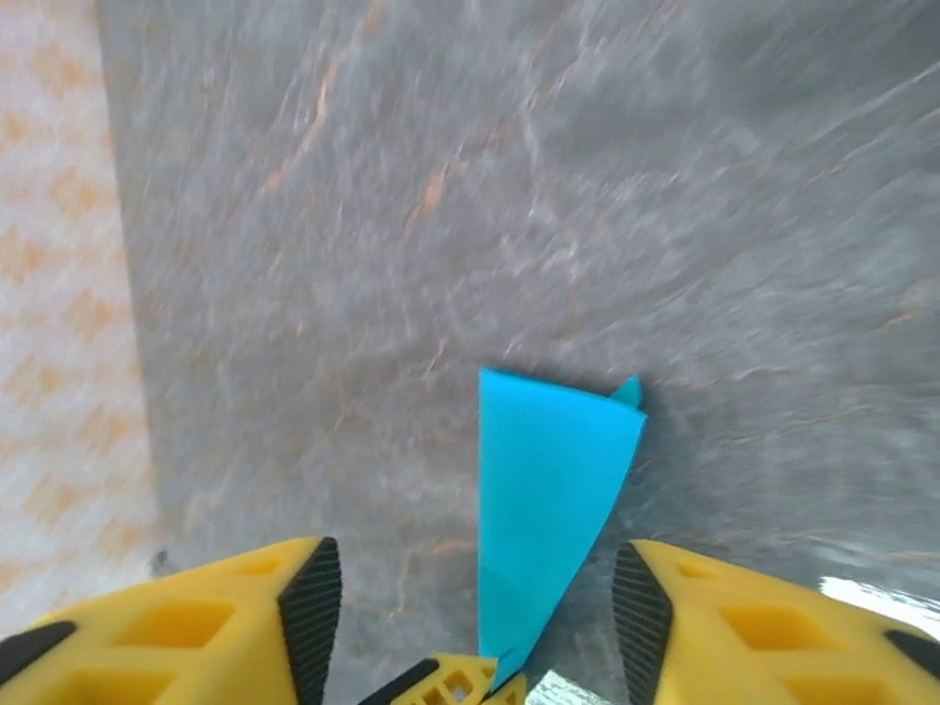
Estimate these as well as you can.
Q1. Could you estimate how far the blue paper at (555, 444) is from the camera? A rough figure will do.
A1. 23 centimetres

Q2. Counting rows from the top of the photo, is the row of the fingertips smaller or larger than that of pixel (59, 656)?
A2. smaller

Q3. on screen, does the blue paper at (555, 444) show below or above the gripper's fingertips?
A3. above

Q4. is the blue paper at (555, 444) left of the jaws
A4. no

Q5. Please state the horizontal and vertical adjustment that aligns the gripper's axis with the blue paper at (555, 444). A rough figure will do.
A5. 3 centimetres to the right, 6 centimetres down

